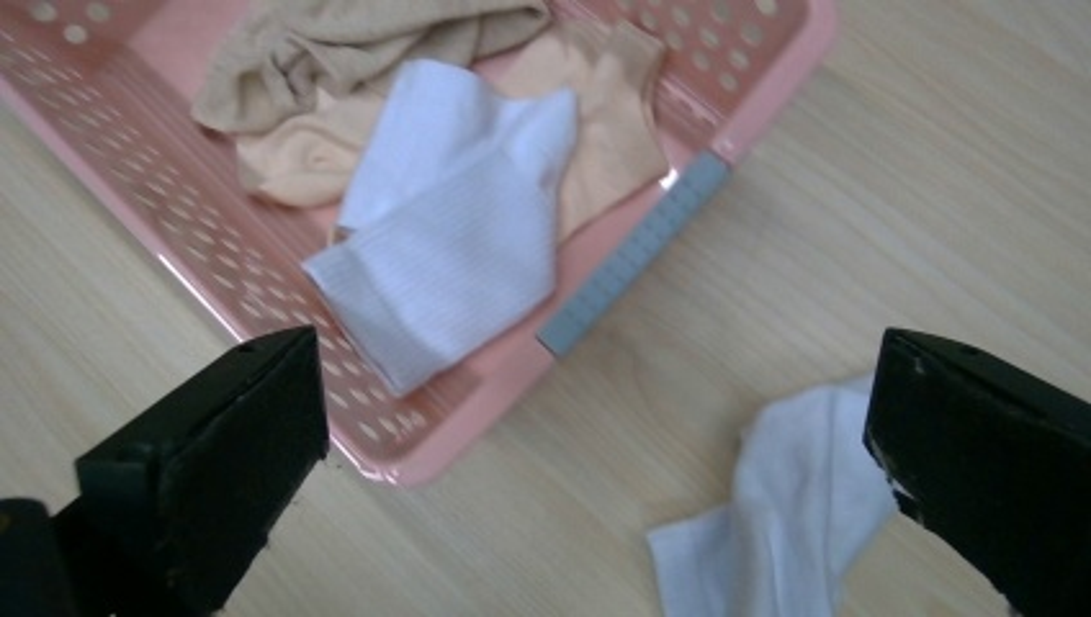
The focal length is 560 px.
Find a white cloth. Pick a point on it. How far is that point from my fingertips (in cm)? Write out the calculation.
Where the fingertips would meet: at (588, 340), depth ≈ 11.2 cm
White cloth: at (438, 276), depth ≈ 23.5 cm
Ahead = object depth − fingertip depth = 23.5 − 11.2 = 12.3 cm
Right of the fingertips ≈ -5.3 cm
Down from the fingertips ≈ -2.0 cm
Distance = √(ahead² + right² + down²) = √(12.3² + (-5.3)² + (-2.0)²) = 13.5 cm
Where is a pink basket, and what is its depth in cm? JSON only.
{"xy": [104, 60], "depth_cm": 28.4}
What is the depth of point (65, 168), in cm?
28.3
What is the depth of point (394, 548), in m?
0.243
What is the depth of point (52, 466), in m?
0.262
